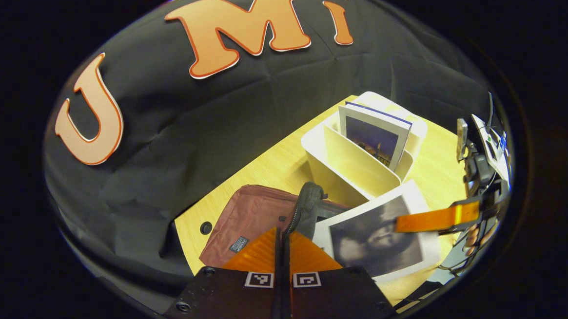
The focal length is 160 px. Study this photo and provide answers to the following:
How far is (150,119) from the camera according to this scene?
24.3 centimetres

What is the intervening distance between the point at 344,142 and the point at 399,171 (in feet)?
0.614

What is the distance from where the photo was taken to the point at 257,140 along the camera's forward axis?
536 millimetres

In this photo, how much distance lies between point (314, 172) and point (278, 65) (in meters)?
0.347

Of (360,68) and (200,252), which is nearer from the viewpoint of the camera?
(200,252)

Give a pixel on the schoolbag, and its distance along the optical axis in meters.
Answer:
[250,218], 0.343 meters

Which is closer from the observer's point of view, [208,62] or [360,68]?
[208,62]

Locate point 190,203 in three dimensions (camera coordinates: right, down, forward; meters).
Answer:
(-0.355, 0.186, 0.493)

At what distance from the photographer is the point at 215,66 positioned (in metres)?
0.262

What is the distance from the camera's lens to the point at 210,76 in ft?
0.905

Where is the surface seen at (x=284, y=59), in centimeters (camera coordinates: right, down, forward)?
(0.4, -31.9, 35.1)

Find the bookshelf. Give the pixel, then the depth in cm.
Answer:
(350, 159), 36.6 cm

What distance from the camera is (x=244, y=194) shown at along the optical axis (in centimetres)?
37.2

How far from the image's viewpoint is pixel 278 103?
1.553 ft

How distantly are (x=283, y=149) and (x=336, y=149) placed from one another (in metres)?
0.253

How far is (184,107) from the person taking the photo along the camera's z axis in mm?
289

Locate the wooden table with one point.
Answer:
(267,165)

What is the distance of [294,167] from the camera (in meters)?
0.531

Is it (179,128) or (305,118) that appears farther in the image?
(305,118)

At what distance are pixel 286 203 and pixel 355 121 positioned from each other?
0.263 metres
